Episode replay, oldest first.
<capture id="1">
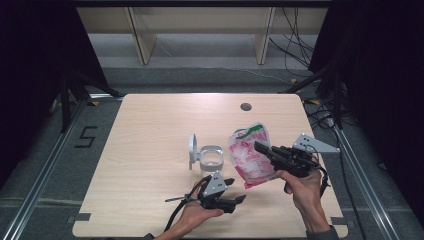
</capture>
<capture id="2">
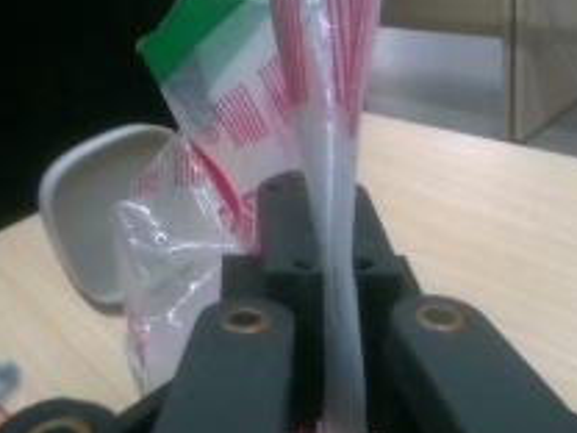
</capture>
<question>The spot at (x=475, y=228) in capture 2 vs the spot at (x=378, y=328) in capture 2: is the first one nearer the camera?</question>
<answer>no</answer>
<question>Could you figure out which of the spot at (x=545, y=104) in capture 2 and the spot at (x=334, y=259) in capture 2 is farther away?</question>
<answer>the spot at (x=545, y=104) in capture 2</answer>
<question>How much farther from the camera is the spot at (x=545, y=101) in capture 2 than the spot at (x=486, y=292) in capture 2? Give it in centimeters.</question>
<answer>154.1 centimeters</answer>
